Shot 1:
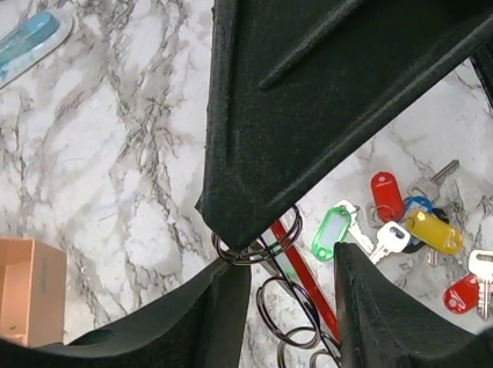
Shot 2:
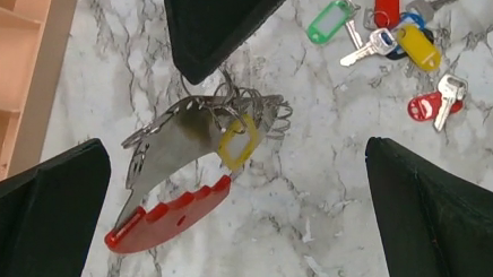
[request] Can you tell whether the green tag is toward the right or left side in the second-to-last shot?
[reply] right
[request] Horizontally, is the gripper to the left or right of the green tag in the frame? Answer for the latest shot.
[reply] left
